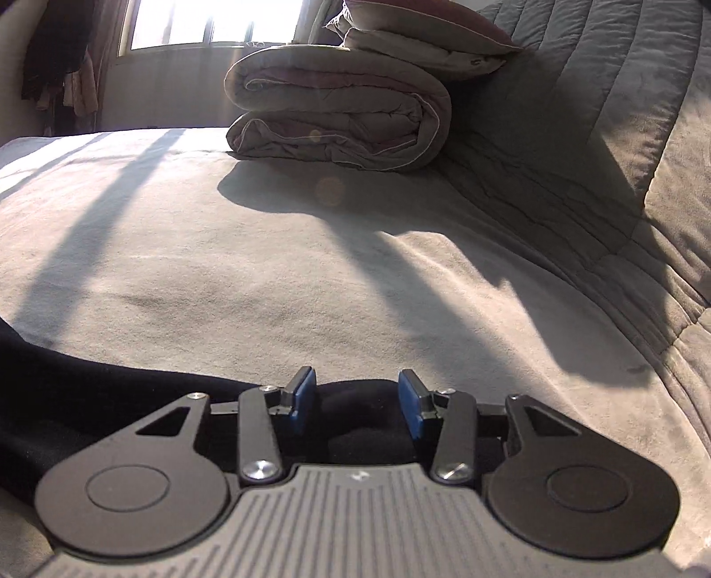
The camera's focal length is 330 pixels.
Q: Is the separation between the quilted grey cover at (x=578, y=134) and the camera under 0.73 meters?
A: yes
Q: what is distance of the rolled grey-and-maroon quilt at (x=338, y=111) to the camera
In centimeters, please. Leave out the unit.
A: 63.0
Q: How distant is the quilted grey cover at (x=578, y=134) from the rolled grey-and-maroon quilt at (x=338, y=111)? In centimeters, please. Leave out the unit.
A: 47.6
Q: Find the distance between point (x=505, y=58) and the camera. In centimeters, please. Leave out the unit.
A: 57.8
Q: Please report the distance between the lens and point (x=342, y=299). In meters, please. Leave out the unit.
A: 0.245
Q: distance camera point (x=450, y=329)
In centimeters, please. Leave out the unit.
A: 23.1
